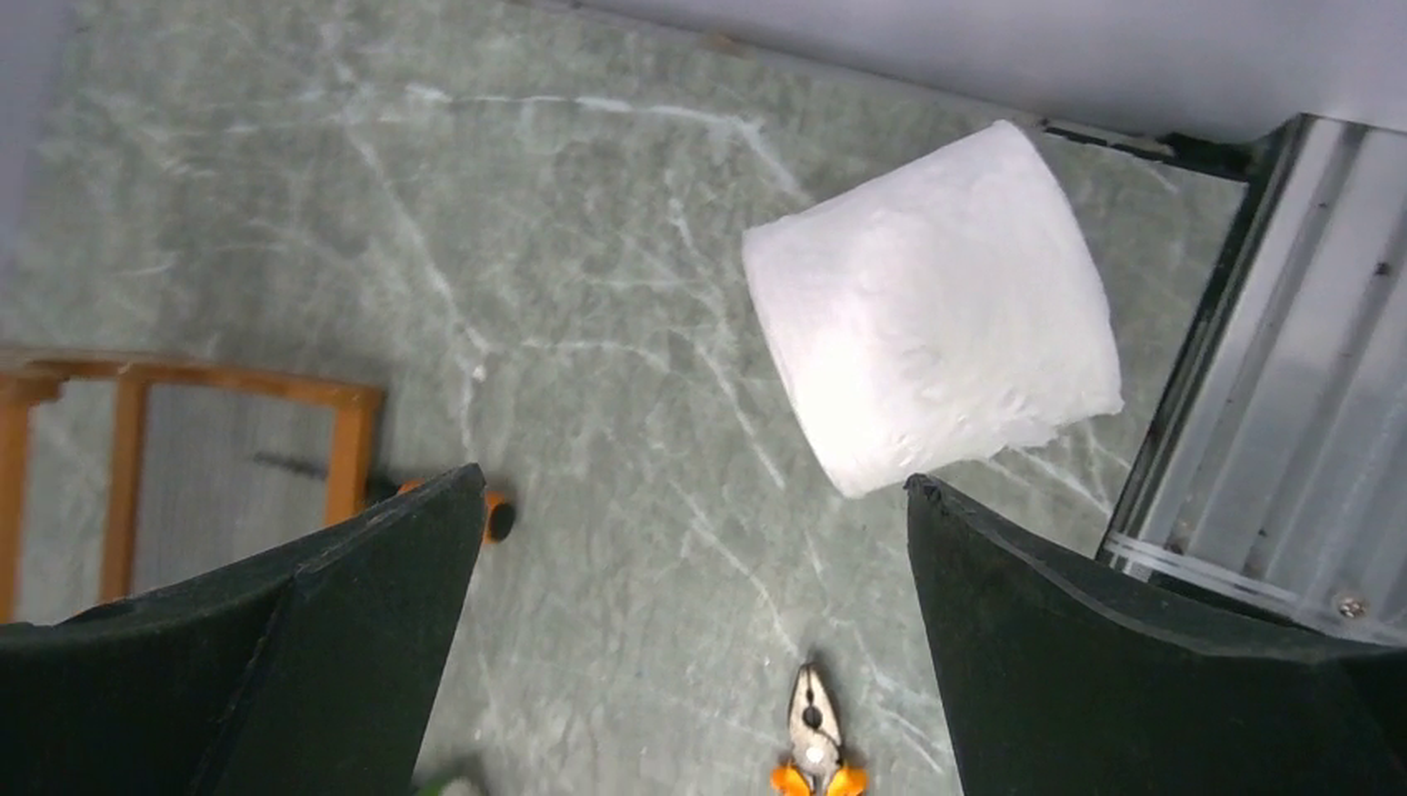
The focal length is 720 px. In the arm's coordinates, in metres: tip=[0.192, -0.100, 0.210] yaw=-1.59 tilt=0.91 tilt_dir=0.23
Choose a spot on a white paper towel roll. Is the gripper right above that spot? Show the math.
White paper towel roll: at (929, 302)
Going straight down, the gripper lands at: (838, 435)
Offset right in the picture ≈ 0.046 m
Offset up in the picture ≈ 0.047 m
Picture right, in the arm's axes = (cos(yaw), sin(yaw)) = (cos(-1.59), sin(-1.59)) = (-0.019, -1.000)
Picture up, in the arm's axes = (-sin(yaw), cos(yaw)) = (1.000, -0.019)
Move = offset right × picture right + offset up × picture up = 0.046 × (-0.019, -1.000) + 0.047 × (1.000, -0.019) = (0.046, -0.047) m
New position = tip + move = (0.192, -0.100) + (0.046, -0.047) = (0.238, -0.147) m
Distance to move = √(0.046² + (-0.047)²) = 0.066 m
Lined up (within 0.02 m)? 0.066 ≥ 0.02, so no
